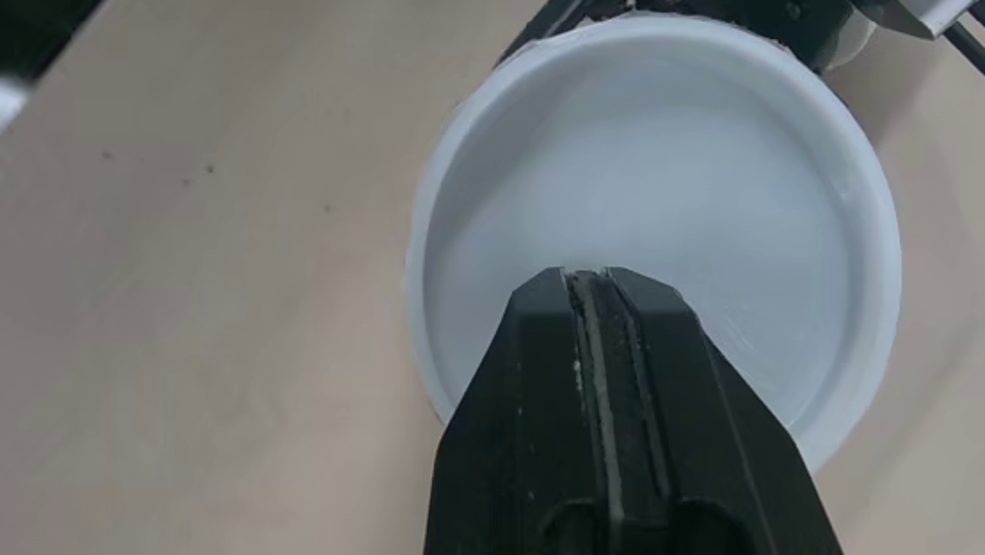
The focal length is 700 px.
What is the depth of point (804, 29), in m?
0.16
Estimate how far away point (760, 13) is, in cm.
15.6
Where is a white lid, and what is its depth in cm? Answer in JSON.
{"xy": [667, 168], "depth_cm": 10.2}
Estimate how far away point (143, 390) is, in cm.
21.7
